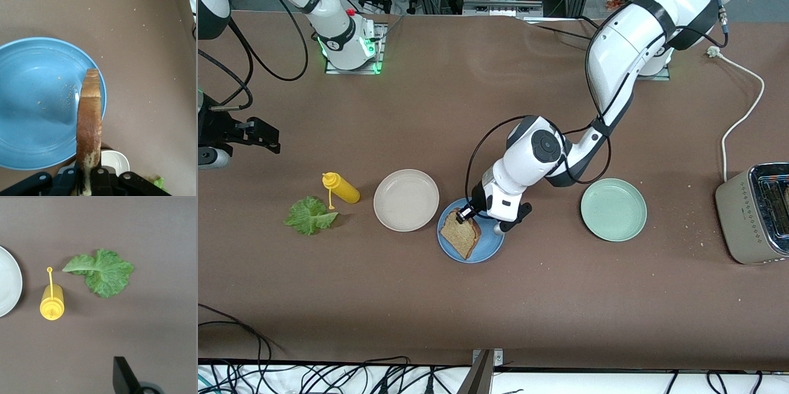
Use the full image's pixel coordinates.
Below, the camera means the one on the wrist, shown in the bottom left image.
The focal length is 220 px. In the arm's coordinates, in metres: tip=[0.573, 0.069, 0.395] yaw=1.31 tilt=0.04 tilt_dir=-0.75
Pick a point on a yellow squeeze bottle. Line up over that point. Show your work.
Yellow squeeze bottle: at (51, 301)
Spot straight below the gripper: (63, 282)
Offset right in the image ≈ -0.020 m
Offset up in the image ≈ -0.016 m
Image right, in the arm's axes = (cos(yaw), sin(yaw)) = (cos(1.31), sin(1.31)) = (0.258, 0.966)
Image up, in the arm's axes = (-sin(yaw), cos(yaw)) = (-0.966, 0.258)
Move = offset right × image right + offset up × image up = -0.020 × (0.258, 0.966) + (-0.016) × (-0.966, 0.258) = (0.010, -0.023) m
New position = tip + move = (0.573, 0.069) + (0.010, -0.023) = (0.583, 0.046) m
Distance to move = √(0.010² + (-0.023)²) = 0.025 m
Lined up before moving (within 0.02 m)? 0.025 ≥ 0.02, so no
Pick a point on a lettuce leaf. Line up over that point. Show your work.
Lettuce leaf: at (103, 271)
Spot straight below the gripper: (63, 282)
Offset right in the image ≈ 0.099 m
Offset up in the image ≈ 0.028 m
Image right, in the arm's axes = (cos(yaw), sin(yaw)) = (cos(1.31), sin(1.31)) = (0.258, 0.966)
Image up, in the arm's axes = (-sin(yaw), cos(yaw)) = (-0.966, 0.258)
Move = offset right × image right + offset up × image up = 0.099 × (0.258, 0.966) + 0.028 × (-0.966, 0.258) = (-0.002, 0.103) m
New position = tip + move = (0.573, 0.069) + (-0.002, 0.103) = (0.571, 0.172) m
Distance to move = √((-0.002)² + 0.103²) = 0.103 m
Lined up before moving (within 0.02 m)? 0.103 ≥ 0.02, so no
